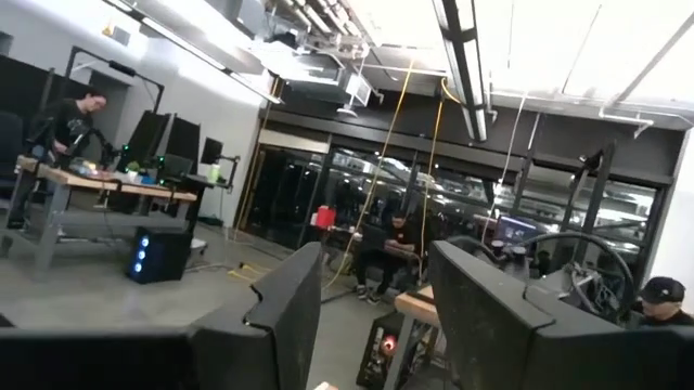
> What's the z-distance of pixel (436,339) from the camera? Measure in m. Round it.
2.76
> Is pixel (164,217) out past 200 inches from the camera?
No.
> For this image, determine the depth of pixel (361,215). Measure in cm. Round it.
498
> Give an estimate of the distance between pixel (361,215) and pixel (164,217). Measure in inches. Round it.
98
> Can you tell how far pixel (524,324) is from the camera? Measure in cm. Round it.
6
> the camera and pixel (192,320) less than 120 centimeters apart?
No.
